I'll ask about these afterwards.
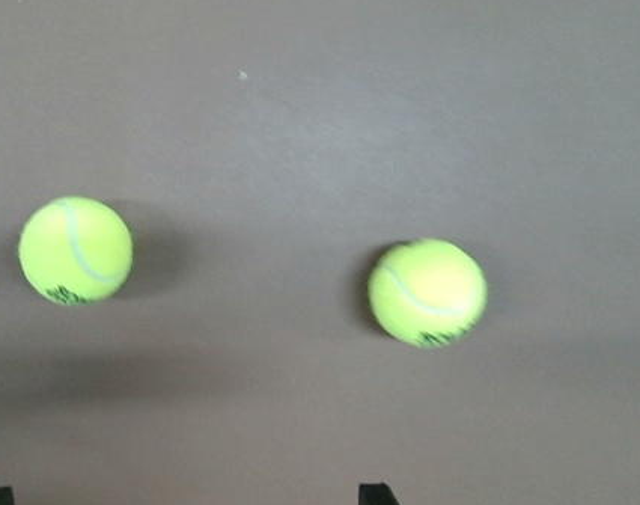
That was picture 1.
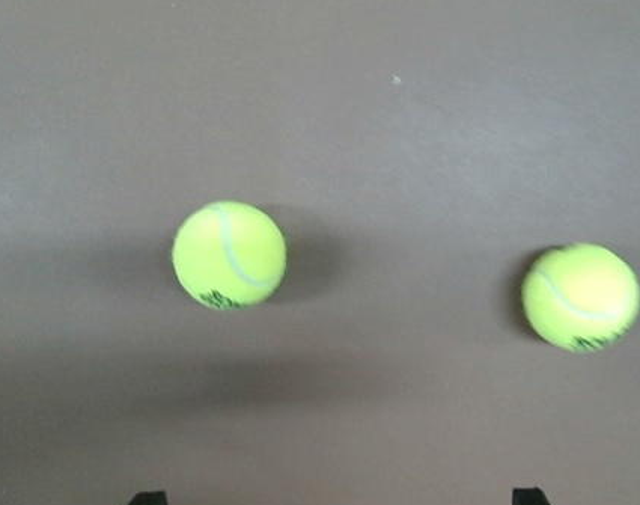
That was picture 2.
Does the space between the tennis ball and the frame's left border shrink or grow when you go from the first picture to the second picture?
grow

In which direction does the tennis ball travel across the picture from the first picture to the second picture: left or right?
right

